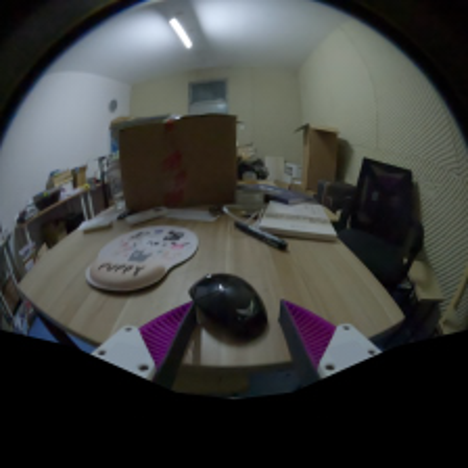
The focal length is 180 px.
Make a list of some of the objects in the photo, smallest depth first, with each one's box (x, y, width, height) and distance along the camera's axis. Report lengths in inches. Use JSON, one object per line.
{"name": "black computer mouse", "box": [188, 274, 79, 64], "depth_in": 6.9}
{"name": "white mouse pad", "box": [86, 226, 112, 64], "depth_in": 11.8}
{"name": "black pen", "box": [234, 221, 54, 30], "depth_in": 13.7}
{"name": "white notebook", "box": [259, 201, 77, 39], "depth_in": 16.8}
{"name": "white notebook", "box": [79, 217, 34, 15], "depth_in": 20.8}
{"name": "large cardboard box", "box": [119, 115, 117, 96], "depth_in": 21.9}
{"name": "tall cardboard box", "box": [297, 123, 41, 69], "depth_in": 70.2}

